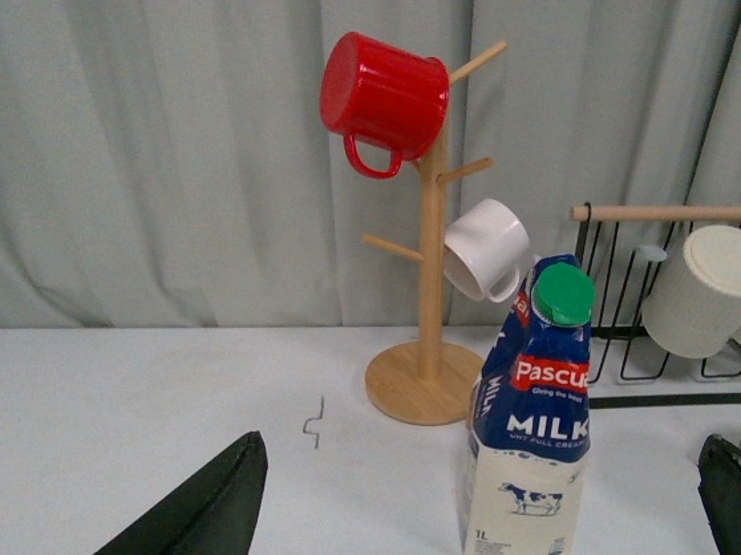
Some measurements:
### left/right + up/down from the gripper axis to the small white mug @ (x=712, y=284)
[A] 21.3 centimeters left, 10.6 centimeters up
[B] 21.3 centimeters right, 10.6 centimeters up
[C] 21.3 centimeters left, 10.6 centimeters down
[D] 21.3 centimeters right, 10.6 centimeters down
D

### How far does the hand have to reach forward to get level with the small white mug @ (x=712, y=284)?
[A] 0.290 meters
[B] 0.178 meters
A

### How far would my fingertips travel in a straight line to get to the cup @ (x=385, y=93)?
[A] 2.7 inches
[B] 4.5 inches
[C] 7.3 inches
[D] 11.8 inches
D

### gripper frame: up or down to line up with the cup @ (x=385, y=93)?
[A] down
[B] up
B

